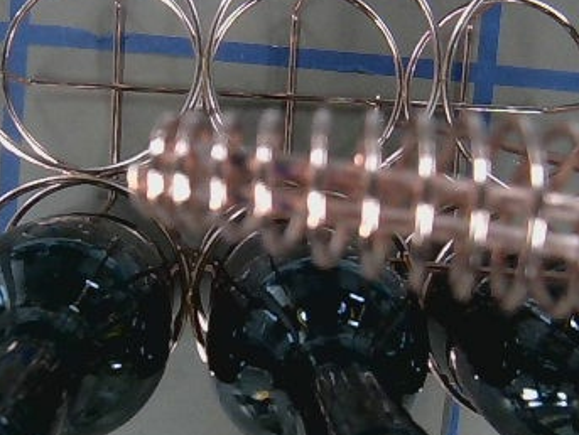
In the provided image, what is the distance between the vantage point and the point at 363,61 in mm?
404

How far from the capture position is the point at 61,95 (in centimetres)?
38.8

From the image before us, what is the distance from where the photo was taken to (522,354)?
0.249m

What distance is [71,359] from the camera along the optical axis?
0.183 meters

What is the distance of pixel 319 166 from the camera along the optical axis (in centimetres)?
8.9

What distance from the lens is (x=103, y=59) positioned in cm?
38.9

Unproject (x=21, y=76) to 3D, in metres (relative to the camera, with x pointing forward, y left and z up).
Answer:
(0.386, 0.134, 0.070)

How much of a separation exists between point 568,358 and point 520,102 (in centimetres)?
20.6

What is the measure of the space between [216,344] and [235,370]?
12 mm

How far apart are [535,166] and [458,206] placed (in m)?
0.020

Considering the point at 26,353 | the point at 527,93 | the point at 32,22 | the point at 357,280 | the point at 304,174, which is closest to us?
the point at 304,174

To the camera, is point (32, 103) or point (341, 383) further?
point (32, 103)

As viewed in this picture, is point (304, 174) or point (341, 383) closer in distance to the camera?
point (304, 174)

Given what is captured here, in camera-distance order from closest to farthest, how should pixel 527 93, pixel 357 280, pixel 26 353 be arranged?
1. pixel 26 353
2. pixel 357 280
3. pixel 527 93

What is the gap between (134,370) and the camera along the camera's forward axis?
0.227 metres

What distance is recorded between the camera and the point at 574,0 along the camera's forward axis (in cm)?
41.3

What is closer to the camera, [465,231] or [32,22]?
[465,231]

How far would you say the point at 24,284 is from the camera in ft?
0.720

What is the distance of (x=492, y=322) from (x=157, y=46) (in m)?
0.221

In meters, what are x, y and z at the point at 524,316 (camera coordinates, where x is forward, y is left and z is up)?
(0.255, -0.075, -0.032)

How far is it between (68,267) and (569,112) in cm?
29.2

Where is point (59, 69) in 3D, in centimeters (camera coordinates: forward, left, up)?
(38.7, 11.4, 7.3)

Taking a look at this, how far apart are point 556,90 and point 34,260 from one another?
295 mm
